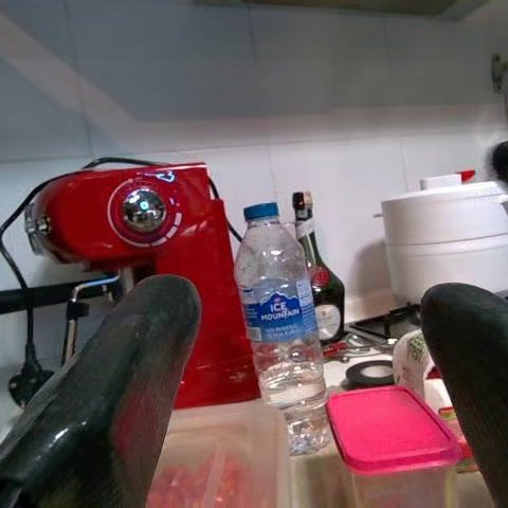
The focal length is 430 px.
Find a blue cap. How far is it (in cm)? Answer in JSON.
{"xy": [261, 212], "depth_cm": 36.7}
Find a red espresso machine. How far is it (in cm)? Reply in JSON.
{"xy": [196, 249], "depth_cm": 48.0}
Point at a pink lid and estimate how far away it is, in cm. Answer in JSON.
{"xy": [393, 432], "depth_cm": 25.2}
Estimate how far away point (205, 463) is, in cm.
27.1
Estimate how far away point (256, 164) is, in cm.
71.3
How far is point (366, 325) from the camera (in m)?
0.680
